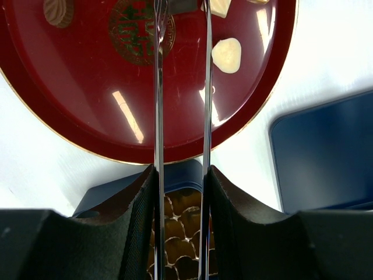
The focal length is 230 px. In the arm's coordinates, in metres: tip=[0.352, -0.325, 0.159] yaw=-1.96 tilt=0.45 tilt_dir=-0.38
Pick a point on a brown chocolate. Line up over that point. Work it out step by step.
Brown chocolate: pixel (57, 10)
Where the gripper would land: (183, 109)
Offset right in the picture ≈ -0.121 m
Offset up in the picture ≈ 0.103 m
Picture right, in the arm's axes = (cos(yaw), sin(yaw)) = (cos(-1.96), sin(-1.96)) = (-0.379, -0.925)
Picture up, in the arm's axes = (-sin(yaw), cos(yaw)) = (0.925, -0.379)
Move = offset right × picture right + offset up × picture up = -0.121 × (-0.379, -0.925) + 0.103 × (0.925, -0.379) = (0.141, 0.073) m
Goal = tip + move = (0.352, -0.325) + (0.141, 0.073) = (0.493, -0.252) m
Length of the move = √(0.141² + 0.073²) = 0.159 m
Already lined up (within 0.02 m)? 0.159 ≥ 0.02, so no
